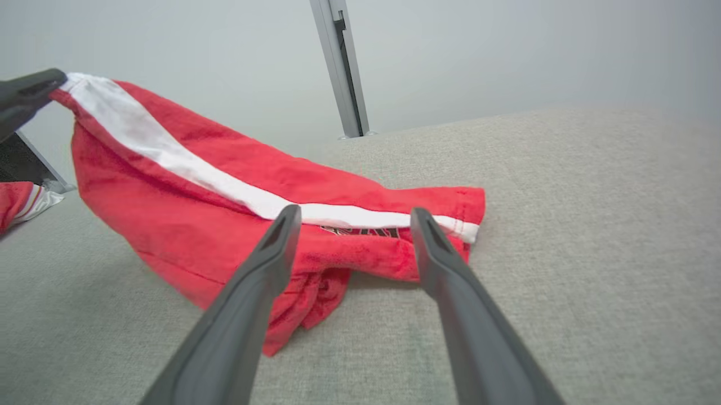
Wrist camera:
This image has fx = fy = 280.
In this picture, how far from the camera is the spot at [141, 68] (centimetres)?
62.9
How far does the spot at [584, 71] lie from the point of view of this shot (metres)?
0.537
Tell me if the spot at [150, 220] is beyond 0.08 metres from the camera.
Yep
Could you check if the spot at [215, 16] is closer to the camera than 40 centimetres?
Nope
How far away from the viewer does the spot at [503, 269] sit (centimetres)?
16.5
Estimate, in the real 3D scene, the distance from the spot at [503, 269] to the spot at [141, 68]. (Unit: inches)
33.0
